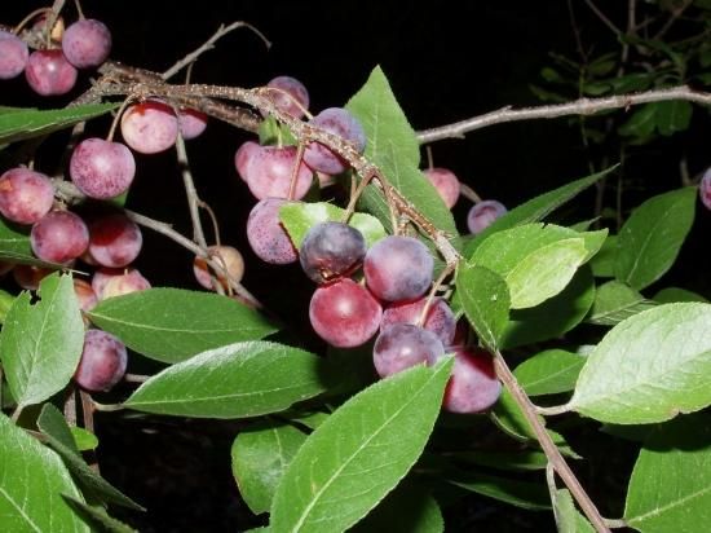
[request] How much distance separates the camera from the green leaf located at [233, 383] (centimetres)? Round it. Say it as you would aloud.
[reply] Thirty-four centimetres
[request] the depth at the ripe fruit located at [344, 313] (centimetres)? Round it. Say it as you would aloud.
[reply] Twenty-eight centimetres
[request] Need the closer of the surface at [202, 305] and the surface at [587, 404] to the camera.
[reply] The surface at [587, 404]
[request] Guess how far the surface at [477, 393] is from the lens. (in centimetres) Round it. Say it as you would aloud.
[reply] Twenty-eight centimetres
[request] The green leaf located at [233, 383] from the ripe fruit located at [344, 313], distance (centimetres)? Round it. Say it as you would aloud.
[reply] Seven centimetres
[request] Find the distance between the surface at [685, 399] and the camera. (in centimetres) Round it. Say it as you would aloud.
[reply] Twenty-seven centimetres
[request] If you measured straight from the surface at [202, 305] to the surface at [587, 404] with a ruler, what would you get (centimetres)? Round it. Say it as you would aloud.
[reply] Thirteen centimetres
